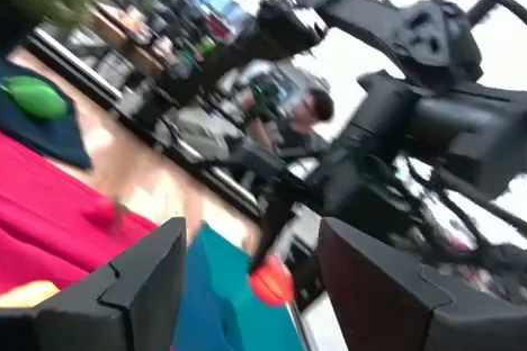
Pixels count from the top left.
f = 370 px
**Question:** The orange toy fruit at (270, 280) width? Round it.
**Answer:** Around 4 centimeters across.

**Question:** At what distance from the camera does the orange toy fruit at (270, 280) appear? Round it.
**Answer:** Depth: 32 centimeters.

